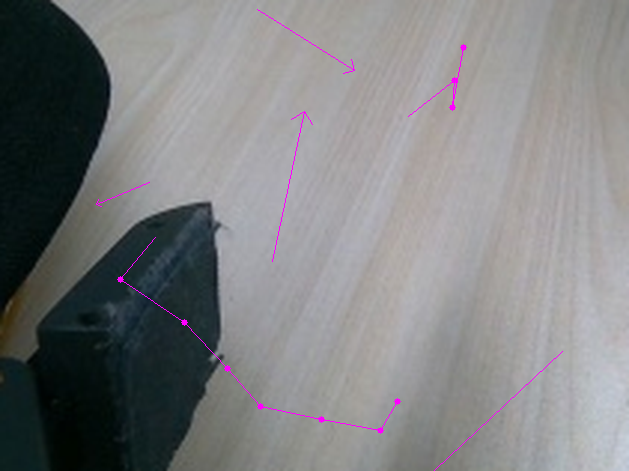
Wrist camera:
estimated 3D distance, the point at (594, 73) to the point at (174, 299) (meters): 0.19
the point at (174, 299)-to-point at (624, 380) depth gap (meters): 0.07
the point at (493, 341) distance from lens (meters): 0.17
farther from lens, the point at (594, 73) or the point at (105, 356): point at (594, 73)
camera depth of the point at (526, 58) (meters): 0.22
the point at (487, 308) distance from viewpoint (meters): 0.17
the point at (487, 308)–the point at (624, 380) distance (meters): 0.04
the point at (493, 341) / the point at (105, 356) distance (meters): 0.12
